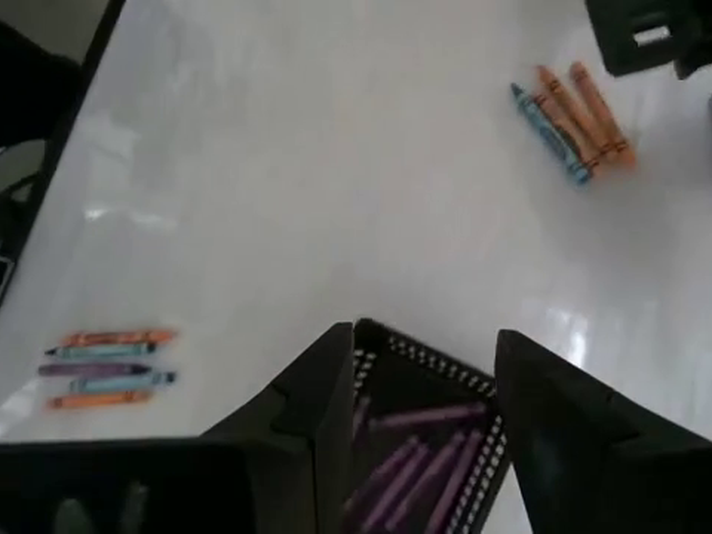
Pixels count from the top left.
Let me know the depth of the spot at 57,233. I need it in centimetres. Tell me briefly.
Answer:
The spot at 57,233 appears at a camera distance of 41.2 centimetres.
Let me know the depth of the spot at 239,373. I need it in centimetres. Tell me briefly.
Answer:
The spot at 239,373 appears at a camera distance of 35.5 centimetres.
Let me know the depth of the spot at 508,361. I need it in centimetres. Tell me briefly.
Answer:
The spot at 508,361 appears at a camera distance of 9.1 centimetres.
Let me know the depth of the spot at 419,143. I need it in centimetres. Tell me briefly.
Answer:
The spot at 419,143 appears at a camera distance of 36.2 centimetres.
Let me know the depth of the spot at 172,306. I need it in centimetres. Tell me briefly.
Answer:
The spot at 172,306 appears at a camera distance of 37.7 centimetres.
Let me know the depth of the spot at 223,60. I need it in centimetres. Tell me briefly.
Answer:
The spot at 223,60 appears at a camera distance of 41.3 centimetres.
